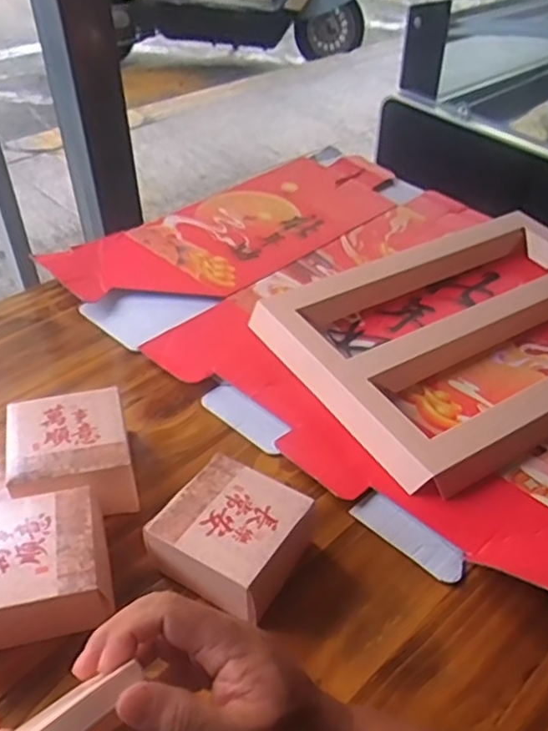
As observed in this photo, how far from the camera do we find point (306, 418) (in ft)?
1.909

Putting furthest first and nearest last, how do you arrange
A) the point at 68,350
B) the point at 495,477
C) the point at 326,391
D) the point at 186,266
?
the point at 186,266, the point at 68,350, the point at 326,391, the point at 495,477

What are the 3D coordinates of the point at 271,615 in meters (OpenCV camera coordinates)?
(-0.002, 0.179, 0.450)

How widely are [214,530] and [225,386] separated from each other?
202 mm

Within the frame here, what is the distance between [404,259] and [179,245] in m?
0.271

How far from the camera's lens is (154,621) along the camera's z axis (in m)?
0.312

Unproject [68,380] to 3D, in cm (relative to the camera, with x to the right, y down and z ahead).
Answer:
(-19.3, 1.7, 63.4)

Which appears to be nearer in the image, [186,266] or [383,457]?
[383,457]

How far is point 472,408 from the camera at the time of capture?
60.3 cm

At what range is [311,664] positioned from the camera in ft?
1.380

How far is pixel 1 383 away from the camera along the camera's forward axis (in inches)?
24.78

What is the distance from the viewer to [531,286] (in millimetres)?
731

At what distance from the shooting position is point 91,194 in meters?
1.187

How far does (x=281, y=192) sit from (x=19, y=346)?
1.346 feet

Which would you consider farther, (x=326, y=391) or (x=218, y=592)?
(x=326, y=391)

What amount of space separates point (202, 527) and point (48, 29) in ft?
2.837

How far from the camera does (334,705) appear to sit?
32.1 centimetres

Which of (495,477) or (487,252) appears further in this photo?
(487,252)

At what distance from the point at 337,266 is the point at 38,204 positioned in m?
2.086

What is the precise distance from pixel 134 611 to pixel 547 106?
241.3 centimetres

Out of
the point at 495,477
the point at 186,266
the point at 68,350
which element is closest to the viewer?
the point at 495,477

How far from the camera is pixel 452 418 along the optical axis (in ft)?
1.940

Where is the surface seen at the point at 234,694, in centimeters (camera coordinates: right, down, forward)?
(-2.0, 16.0, 30.2)
